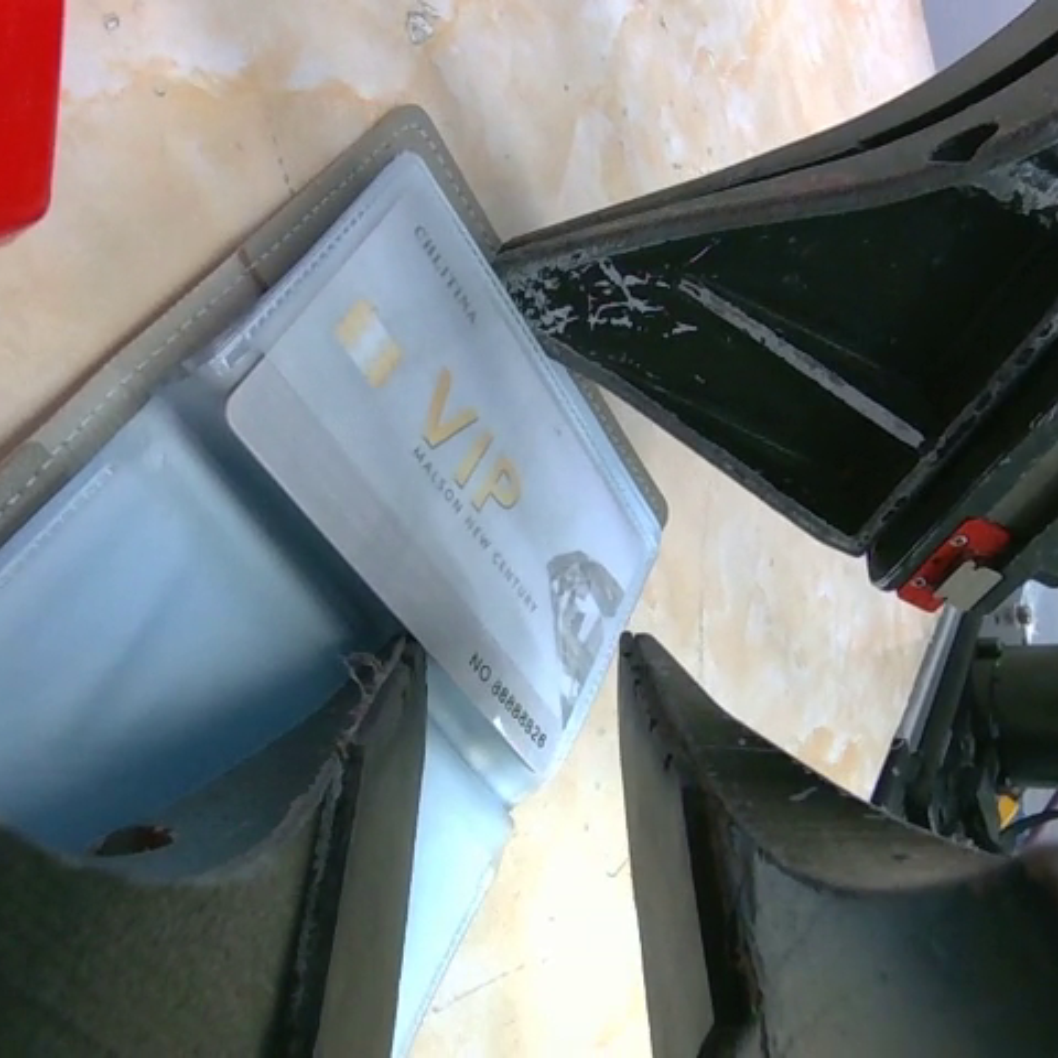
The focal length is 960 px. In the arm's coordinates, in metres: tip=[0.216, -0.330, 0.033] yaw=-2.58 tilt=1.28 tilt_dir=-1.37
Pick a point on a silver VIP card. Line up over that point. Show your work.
Silver VIP card: pixel (408, 417)
Going straight down, the gripper lands at: (478, 656)
Error right in the image ~ -0.021 m
Error up in the image ~ 0.034 m
Image right, in the arm's axes = (cos(yaw), sin(yaw)) = (cos(-2.58), sin(-2.58)) = (-0.846, -0.533)
Image up, in the arm's axes = (-sin(yaw), cos(yaw)) = (0.533, -0.846)
Move = error right * image right + error up * image up = -0.021 * (-0.846, -0.533) + 0.034 * (0.533, -0.846) = (0.036, -0.018) m
New position = tip + move = (0.216, -0.330) + (0.036, -0.018) = (0.252, -0.348) m
Distance to move = sqrt(0.036**2 + (-0.018)**2) = 0.040 m
Lined up already (within 0.02 m)? 0.040 >= 0.02, so no
